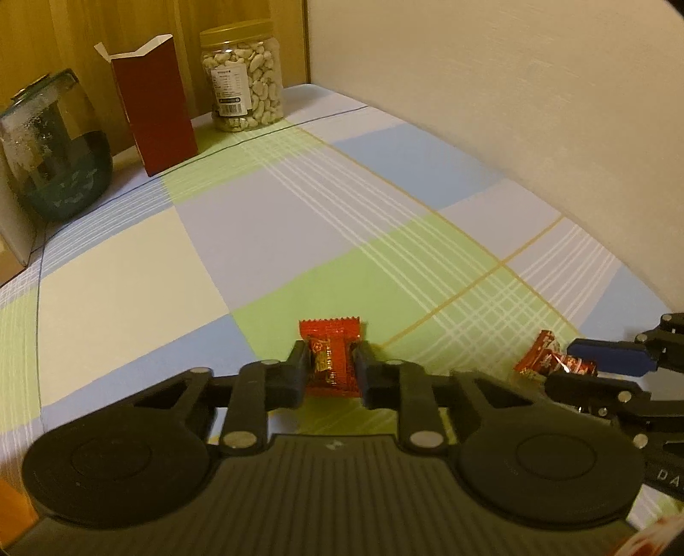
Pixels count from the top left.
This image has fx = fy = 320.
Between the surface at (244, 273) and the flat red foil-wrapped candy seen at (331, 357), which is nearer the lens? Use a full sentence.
Between the flat red foil-wrapped candy seen at (331, 357) and the surface at (244, 273), the one more in the foreground is the flat red foil-wrapped candy seen at (331, 357).
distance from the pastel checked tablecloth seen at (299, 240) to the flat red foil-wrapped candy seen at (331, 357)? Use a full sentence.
The distance separating the pastel checked tablecloth seen at (299, 240) and the flat red foil-wrapped candy seen at (331, 357) is roughly 0.109 m.
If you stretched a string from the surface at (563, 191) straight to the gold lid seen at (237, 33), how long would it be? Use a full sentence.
The Euclidean distance from the surface at (563, 191) to the gold lid seen at (237, 33) measures 0.387 m.
